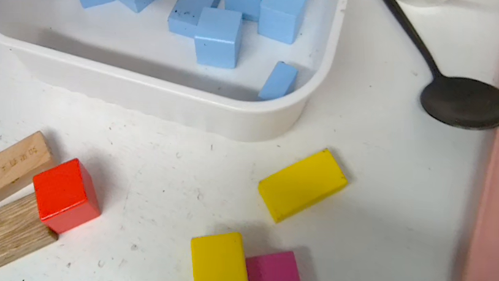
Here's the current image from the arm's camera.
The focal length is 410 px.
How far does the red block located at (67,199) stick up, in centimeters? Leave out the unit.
2.9
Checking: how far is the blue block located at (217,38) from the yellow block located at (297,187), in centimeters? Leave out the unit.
10.9
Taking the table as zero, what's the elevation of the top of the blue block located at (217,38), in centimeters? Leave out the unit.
3.2
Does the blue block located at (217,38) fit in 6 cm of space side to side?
Yep.
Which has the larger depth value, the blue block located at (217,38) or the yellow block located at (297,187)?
blue block
